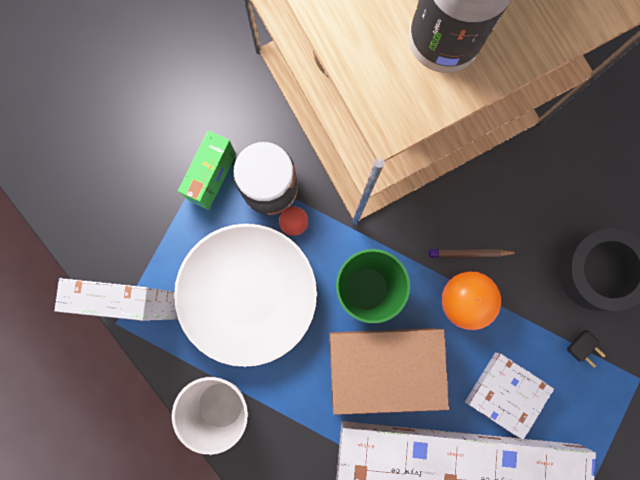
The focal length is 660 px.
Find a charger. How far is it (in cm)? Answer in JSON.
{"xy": [584, 347], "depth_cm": 88.9}
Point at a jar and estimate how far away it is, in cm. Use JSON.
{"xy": [266, 178], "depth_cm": 81.4}
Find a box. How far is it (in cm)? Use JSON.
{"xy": [388, 371], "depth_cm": 82.1}
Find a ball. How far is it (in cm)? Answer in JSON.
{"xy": [293, 221], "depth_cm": 88.3}
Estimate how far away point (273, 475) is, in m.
0.89
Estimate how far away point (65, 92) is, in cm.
94.3
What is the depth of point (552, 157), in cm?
93.5
